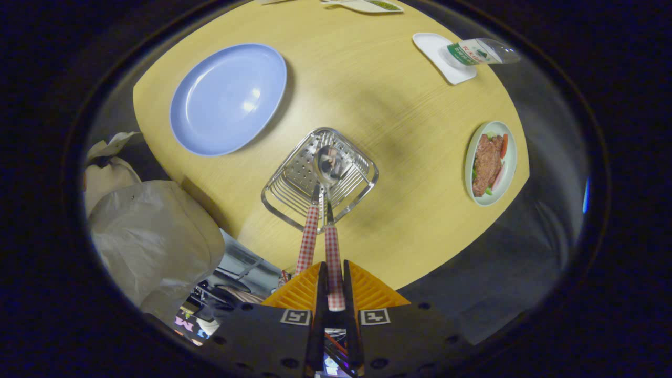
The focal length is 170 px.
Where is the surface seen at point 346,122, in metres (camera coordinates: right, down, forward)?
(0.009, -0.120, 0.224)

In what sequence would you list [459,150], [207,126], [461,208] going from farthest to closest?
[461,208], [459,150], [207,126]

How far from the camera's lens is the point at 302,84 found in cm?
19.1

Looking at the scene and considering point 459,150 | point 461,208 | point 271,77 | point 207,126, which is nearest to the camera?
point 271,77

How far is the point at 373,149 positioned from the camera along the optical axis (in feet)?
0.80

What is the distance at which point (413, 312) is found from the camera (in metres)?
0.06

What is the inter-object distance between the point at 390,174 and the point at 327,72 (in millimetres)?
206

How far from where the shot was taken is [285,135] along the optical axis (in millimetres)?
225

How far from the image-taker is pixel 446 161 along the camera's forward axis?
0.26m

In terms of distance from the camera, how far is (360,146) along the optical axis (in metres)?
0.24

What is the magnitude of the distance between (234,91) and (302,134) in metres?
0.14

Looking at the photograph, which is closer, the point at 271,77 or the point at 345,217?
the point at 271,77

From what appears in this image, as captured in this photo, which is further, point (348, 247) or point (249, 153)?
point (348, 247)

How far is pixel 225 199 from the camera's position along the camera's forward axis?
0.26 metres

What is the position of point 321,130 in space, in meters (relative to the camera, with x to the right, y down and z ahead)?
(-0.026, -0.103, 0.219)

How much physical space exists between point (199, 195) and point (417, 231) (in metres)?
0.45

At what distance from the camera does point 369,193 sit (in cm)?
28.2

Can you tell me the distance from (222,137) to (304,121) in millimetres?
132

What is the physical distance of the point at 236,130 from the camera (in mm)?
203

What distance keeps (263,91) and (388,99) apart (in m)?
0.18

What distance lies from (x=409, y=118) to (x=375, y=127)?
0.193ft

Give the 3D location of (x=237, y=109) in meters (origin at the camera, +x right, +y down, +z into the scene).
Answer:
(-0.152, -0.146, 0.189)
